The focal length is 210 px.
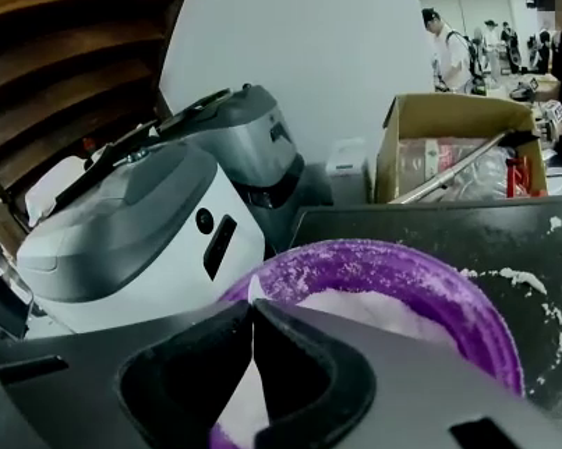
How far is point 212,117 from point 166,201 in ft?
1.802

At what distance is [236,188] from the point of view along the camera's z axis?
2.961ft

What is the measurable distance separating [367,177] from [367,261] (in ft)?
2.784

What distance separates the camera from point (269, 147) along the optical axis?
88.2cm

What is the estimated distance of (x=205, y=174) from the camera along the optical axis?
0.440m

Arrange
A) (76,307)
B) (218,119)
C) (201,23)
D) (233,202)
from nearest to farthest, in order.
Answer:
1. (76,307)
2. (233,202)
3. (218,119)
4. (201,23)

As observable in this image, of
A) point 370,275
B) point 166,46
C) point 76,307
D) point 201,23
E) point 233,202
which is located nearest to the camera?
point 370,275

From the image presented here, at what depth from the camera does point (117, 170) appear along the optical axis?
0.301 metres

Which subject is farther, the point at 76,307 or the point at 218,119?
the point at 218,119

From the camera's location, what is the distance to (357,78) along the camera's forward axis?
3.348 feet

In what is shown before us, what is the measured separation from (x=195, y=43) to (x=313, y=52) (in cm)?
73.5

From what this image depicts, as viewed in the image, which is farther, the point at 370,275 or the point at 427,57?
the point at 427,57

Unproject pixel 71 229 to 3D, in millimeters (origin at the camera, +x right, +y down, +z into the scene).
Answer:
(-316, 18, 232)

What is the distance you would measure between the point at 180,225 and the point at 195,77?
1336 mm

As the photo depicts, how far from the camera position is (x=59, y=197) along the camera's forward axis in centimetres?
27.0

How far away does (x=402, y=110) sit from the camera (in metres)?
0.624

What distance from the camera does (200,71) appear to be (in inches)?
43.63

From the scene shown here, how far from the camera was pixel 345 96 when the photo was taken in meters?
1.120

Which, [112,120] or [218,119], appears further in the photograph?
[112,120]

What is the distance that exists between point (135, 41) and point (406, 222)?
4.770ft

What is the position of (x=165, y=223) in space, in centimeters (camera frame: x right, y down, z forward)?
(-19.5, 0.2, 32.4)

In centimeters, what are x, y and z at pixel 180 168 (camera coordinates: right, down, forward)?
(-19.9, -11.0, 37.6)

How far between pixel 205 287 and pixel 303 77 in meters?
1.234
